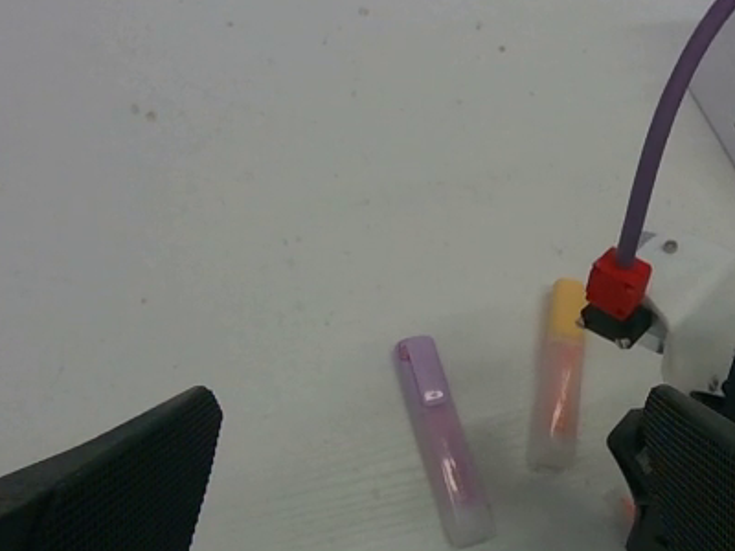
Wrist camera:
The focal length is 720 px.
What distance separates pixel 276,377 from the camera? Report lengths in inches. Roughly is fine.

16in

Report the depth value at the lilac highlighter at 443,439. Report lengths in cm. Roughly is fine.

38cm

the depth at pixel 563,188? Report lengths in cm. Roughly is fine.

49cm

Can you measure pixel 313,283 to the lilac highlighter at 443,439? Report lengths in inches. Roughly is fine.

5in

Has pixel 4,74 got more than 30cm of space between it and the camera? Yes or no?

yes

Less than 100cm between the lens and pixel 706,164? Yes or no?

yes

